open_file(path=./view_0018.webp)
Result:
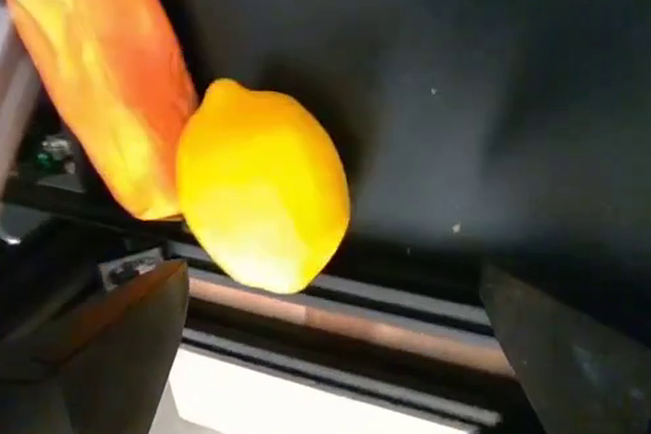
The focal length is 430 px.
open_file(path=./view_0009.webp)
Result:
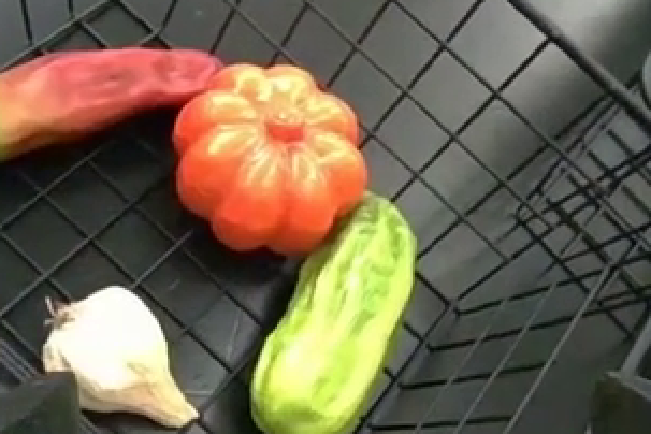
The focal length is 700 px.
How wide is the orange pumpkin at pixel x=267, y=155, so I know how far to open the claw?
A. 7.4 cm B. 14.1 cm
A

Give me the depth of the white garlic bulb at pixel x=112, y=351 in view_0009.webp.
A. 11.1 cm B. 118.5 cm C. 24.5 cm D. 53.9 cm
C

